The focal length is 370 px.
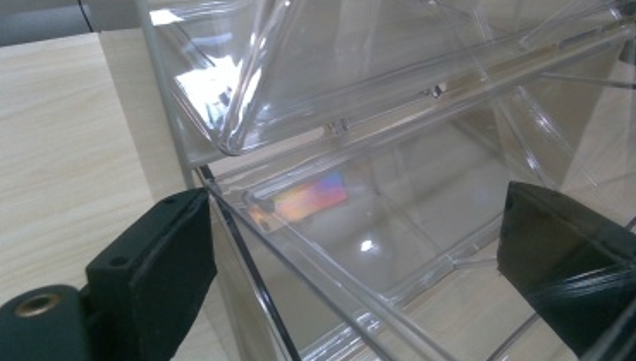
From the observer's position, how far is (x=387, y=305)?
209mm

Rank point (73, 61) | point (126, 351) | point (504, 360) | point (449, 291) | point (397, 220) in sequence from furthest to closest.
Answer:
point (73, 61) > point (397, 220) > point (449, 291) > point (504, 360) > point (126, 351)

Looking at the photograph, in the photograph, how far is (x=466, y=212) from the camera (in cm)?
26.6

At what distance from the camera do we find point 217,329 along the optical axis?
186 mm

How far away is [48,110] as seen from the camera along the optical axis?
11.24 inches

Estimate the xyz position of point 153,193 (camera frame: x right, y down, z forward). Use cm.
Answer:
(-10.5, 0.8, 23.8)

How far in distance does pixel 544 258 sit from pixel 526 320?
16.2 centimetres

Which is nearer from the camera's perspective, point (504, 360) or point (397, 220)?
point (504, 360)

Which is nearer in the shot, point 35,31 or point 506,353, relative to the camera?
point 506,353

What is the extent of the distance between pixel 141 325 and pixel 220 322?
12.9cm

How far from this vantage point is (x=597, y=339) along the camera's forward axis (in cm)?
6.7

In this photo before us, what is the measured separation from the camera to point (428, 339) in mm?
197

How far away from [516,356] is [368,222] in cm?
11.0

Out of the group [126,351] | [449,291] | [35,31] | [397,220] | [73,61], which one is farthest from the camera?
[35,31]

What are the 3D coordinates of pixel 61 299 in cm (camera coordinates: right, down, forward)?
(-4.2, 1.9, 6.0)

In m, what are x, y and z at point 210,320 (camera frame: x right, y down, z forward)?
(-0.055, 0.072, 0.189)

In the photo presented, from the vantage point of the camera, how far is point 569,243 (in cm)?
7.4

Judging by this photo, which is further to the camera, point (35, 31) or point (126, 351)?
point (35, 31)

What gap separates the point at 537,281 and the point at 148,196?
0.23m

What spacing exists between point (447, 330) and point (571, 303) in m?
0.14

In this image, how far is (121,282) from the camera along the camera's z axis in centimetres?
6.1

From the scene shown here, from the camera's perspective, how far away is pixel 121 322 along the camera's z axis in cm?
6.3
